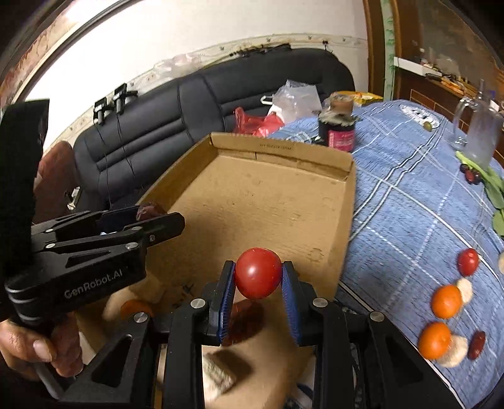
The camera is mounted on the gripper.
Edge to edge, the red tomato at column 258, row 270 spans 2.8 centimetres.
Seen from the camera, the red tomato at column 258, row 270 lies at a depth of 10.6 centimetres.
